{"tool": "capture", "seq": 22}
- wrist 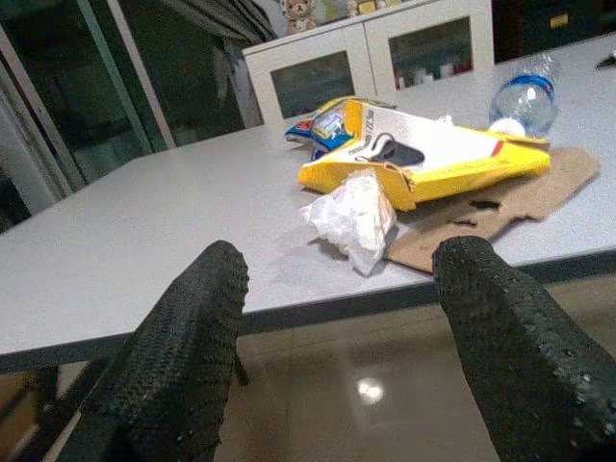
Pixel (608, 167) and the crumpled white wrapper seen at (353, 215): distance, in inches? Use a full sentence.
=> The distance of pixel (608, 167) from the crumpled white wrapper seen at (353, 215) is about 7.3 in.
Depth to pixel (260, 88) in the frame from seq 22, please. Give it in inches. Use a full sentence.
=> Looking through the camera, pixel (260, 88) in the frame from seq 22 is about 47.0 in away.
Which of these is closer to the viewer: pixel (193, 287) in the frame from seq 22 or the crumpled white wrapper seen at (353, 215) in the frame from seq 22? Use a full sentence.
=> Between pixel (193, 287) in the frame from seq 22 and the crumpled white wrapper seen at (353, 215) in the frame from seq 22, the one that comes first in depth is pixel (193, 287) in the frame from seq 22.
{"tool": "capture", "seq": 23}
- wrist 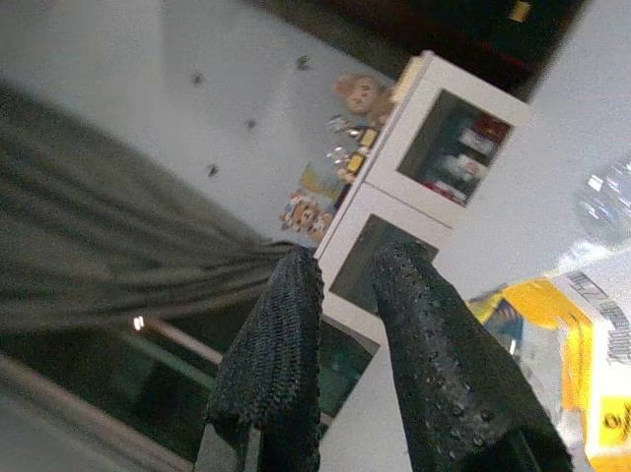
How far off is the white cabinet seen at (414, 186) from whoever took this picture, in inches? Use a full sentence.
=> The z-distance from the camera to the white cabinet seen at (414, 186) is 39.5 in.
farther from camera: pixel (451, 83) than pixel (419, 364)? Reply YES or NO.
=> YES
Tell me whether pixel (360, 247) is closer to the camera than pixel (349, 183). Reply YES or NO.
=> YES
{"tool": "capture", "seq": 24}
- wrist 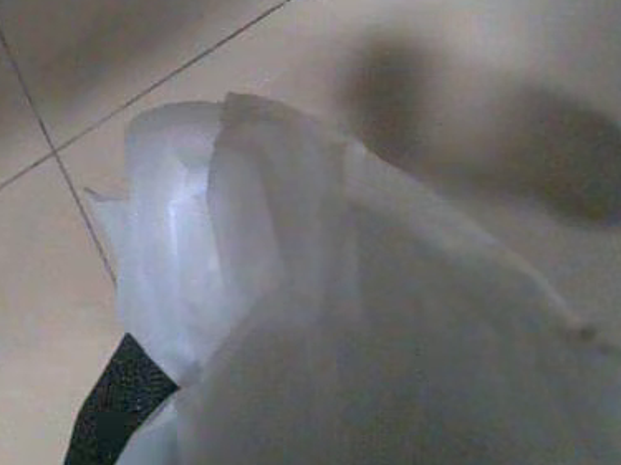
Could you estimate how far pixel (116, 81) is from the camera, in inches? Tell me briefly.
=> From the lens, pixel (116, 81) is about 25.2 in away.
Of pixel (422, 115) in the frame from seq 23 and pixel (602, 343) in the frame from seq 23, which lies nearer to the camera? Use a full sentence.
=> Between pixel (422, 115) in the frame from seq 23 and pixel (602, 343) in the frame from seq 23, the one that comes first in depth is pixel (602, 343) in the frame from seq 23.
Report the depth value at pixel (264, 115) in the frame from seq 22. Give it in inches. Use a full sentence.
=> The z-distance from the camera to pixel (264, 115) in the frame from seq 22 is 48.4 in.
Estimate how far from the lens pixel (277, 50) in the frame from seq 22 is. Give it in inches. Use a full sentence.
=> Pixel (277, 50) in the frame from seq 22 has a depth from the camera of 45.1 in.
